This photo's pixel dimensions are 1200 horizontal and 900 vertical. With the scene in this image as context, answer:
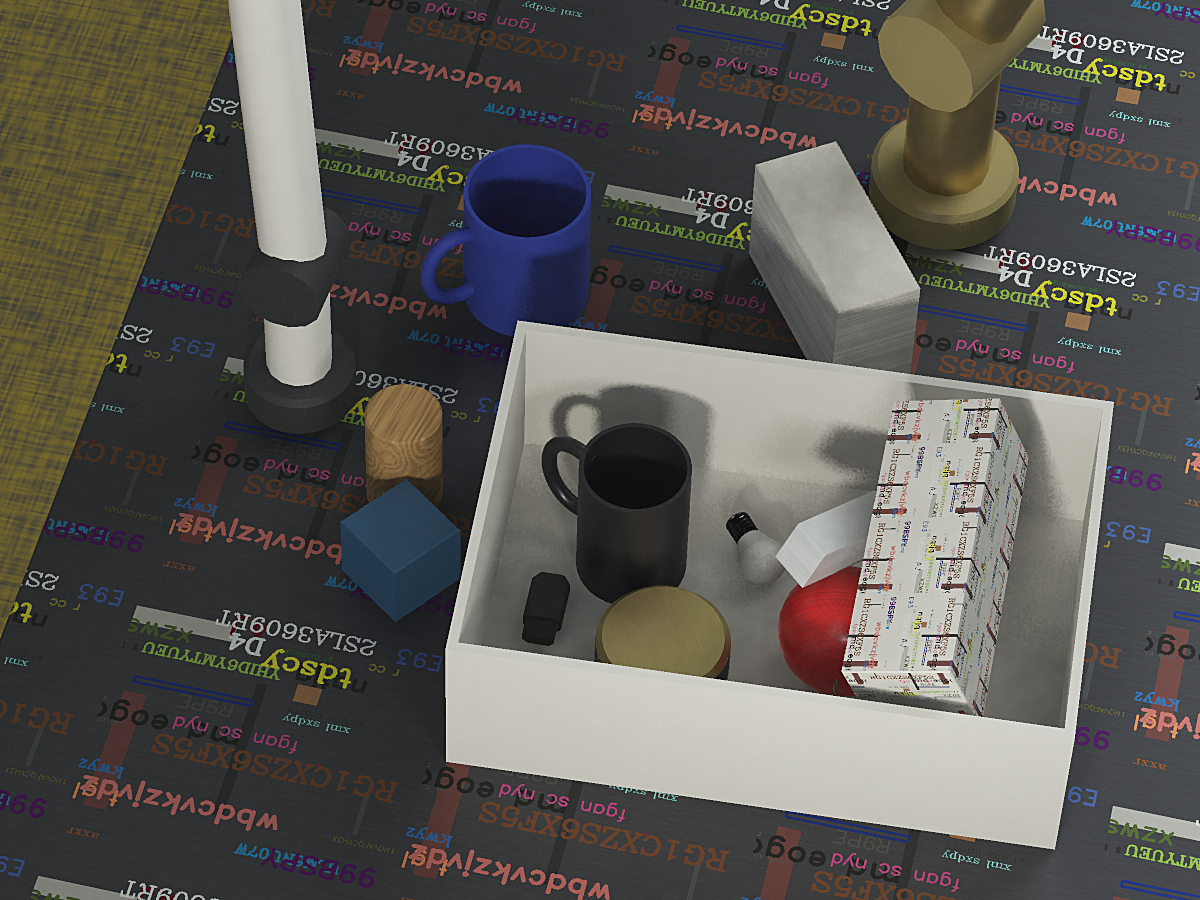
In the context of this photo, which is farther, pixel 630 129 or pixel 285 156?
pixel 630 129

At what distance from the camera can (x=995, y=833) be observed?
9.505 ft

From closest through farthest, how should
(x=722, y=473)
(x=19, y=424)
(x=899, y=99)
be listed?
(x=722, y=473)
(x=899, y=99)
(x=19, y=424)

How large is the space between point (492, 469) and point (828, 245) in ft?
0.991

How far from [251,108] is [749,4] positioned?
57.4cm

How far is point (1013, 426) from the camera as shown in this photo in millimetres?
2923

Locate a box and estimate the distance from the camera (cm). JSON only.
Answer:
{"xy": [937, 556], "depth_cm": 285.0}

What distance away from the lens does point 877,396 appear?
2.986 m

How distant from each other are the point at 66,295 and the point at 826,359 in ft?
4.683

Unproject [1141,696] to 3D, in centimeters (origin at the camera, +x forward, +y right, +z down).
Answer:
(297.2, 34.1, 15.5)

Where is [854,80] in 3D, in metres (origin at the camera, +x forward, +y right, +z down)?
(3.289, 0.177, -0.258)

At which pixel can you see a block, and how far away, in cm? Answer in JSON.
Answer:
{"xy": [828, 541], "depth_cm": 289.3}

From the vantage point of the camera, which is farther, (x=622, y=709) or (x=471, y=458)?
(x=471, y=458)

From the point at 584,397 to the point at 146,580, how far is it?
0.997 feet

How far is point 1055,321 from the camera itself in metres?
3.159

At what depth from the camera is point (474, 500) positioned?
3.056 m

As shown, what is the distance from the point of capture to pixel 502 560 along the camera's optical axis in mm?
3023

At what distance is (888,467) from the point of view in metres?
2.899

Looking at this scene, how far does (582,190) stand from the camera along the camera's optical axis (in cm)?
310.7
